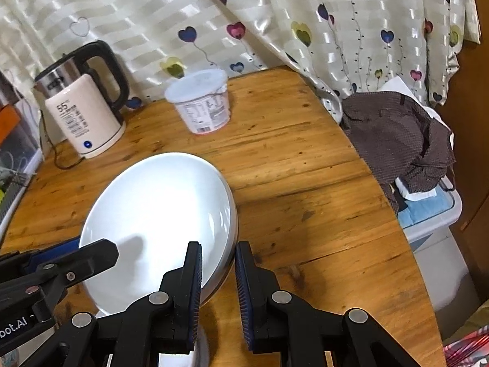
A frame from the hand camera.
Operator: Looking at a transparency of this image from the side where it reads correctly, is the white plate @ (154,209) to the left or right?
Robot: Left.
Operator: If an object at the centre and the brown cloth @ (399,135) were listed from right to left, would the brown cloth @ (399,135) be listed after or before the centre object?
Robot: Before.
